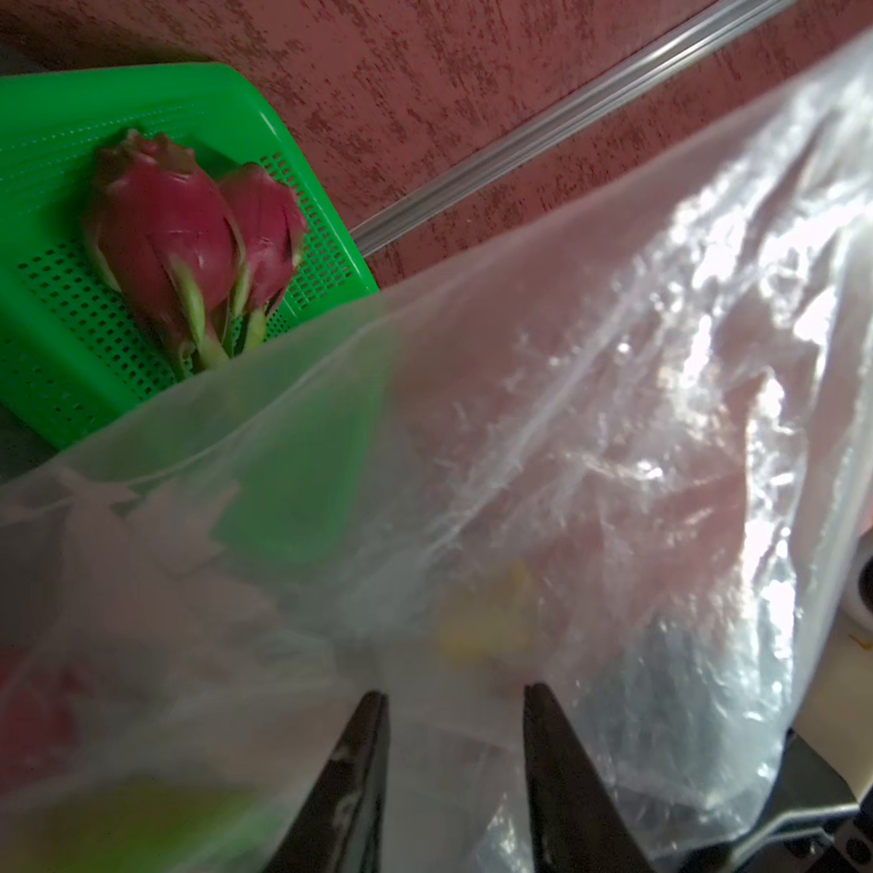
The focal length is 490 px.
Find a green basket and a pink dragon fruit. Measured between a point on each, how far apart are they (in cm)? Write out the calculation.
Green basket: pixel (14, 304), depth ≈ 18.8 cm
Pink dragon fruit: pixel (164, 241), depth ≈ 30.3 cm
Gap across the image ≈ 6.6 cm
Depth gap = 30.3 − 18.8 = 11.5 cm
Straight-line distance = √(gap across the image² + depth gap²) = √(6.6² + 11.5²) = 13.3 cm
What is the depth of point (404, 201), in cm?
74.6
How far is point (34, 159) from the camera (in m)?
0.256
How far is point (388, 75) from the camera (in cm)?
50.6
